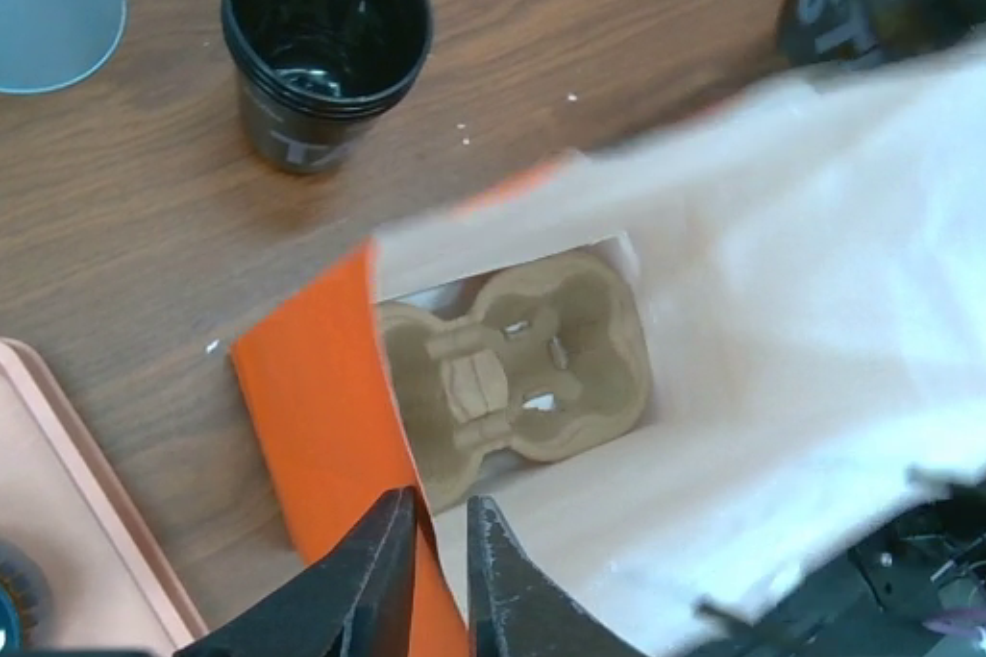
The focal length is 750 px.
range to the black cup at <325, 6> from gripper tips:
31 cm
